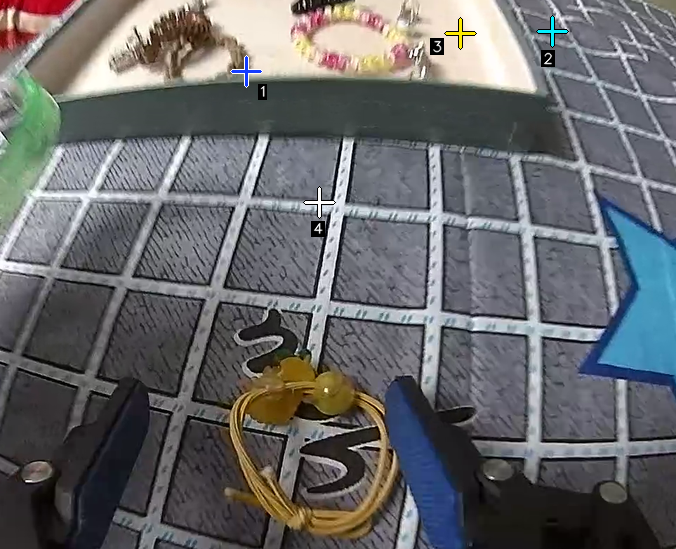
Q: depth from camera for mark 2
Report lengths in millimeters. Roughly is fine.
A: ~256 millimeters
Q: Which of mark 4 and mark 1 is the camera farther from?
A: Mark 1
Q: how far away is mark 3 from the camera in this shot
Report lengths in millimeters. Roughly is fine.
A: ~243 millimeters
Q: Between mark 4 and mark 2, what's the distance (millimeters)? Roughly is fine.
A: ~242 millimeters
